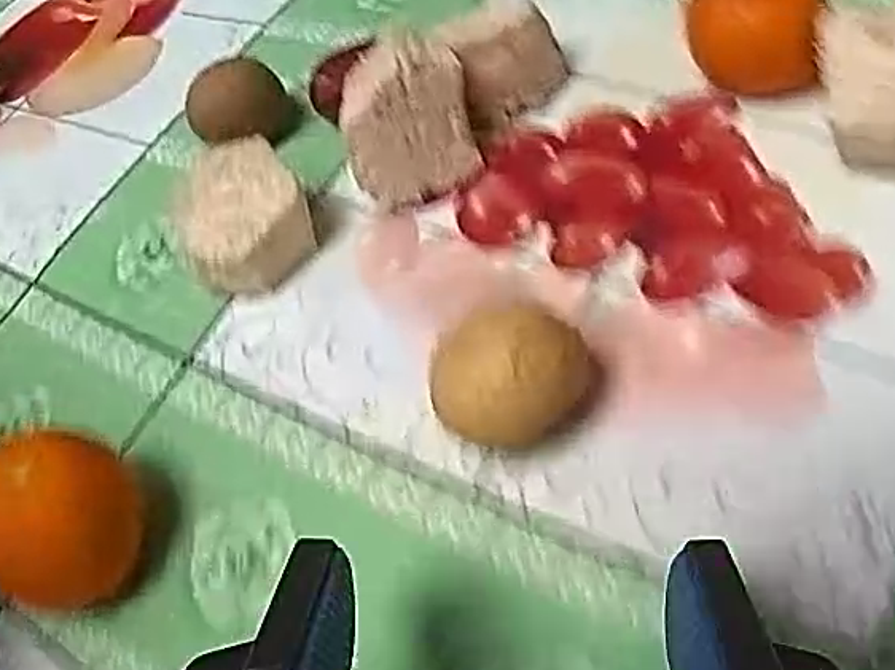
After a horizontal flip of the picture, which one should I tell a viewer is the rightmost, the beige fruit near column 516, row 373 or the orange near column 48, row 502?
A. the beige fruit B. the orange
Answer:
B
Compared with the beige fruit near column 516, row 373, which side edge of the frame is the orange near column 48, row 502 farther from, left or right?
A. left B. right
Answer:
B
